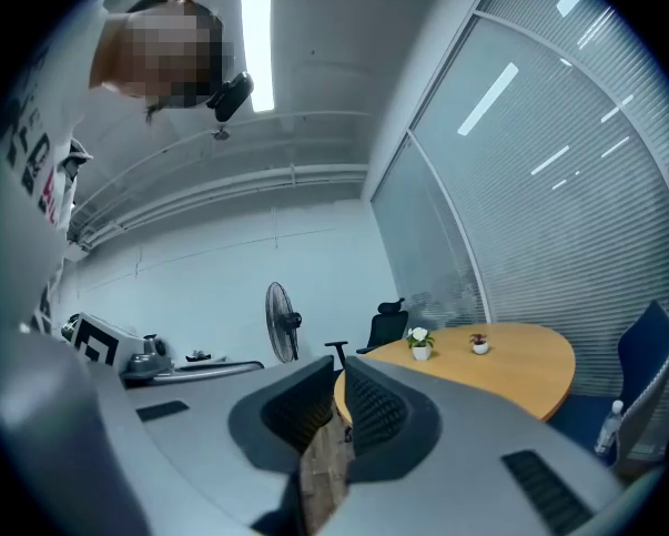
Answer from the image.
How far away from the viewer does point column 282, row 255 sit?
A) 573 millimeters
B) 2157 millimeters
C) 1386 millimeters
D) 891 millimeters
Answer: B
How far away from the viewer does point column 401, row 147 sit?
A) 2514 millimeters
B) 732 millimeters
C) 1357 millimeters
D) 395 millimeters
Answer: C
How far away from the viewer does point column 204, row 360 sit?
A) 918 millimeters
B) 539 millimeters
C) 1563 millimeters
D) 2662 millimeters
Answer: C
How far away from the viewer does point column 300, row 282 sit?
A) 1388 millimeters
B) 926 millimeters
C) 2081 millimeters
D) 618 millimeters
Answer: C
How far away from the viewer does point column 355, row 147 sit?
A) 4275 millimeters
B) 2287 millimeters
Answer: B
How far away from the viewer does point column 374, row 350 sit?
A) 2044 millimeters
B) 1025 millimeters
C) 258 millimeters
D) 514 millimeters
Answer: B
